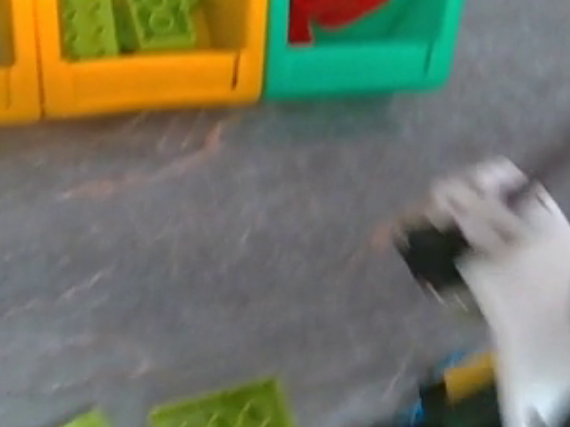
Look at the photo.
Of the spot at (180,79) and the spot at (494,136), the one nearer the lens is the spot at (180,79).
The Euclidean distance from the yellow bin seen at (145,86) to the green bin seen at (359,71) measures one hundred twenty-six millimetres.
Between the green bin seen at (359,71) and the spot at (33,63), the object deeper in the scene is the green bin seen at (359,71).
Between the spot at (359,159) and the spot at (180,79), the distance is one hundred twenty-five millimetres.
